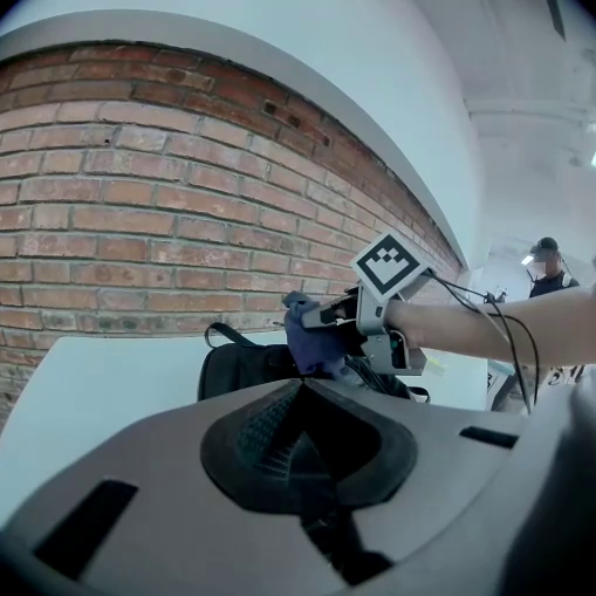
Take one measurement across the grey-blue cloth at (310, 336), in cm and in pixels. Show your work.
Actual span ≈ 15.3 cm
Edges: (289, 293), (329, 373)
Span in pixels = √((329 − 289)² + (373 − 293)²) = 89 px
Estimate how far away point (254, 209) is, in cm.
40.9
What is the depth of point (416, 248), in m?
0.971
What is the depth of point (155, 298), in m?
0.344
